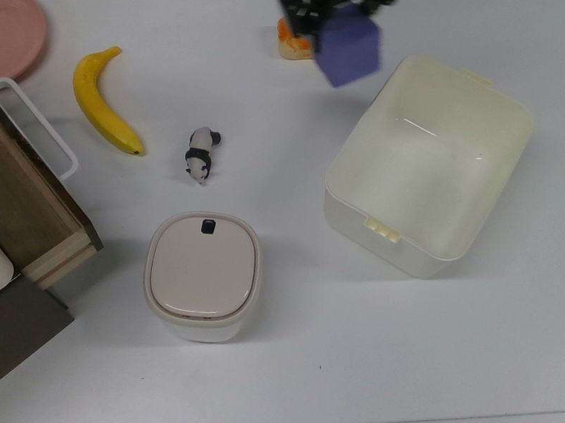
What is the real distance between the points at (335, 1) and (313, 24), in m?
0.042
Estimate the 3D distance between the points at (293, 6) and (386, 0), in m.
0.114
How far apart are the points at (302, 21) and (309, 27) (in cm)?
1.0
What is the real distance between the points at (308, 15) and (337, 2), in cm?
4.5
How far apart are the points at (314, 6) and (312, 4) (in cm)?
0.5
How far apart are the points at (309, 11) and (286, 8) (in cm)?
5.7
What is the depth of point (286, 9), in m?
0.628
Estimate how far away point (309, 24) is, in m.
0.672
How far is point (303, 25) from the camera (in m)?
0.663
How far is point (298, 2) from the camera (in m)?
0.634
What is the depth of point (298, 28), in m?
0.662
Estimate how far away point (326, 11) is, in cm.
64.7
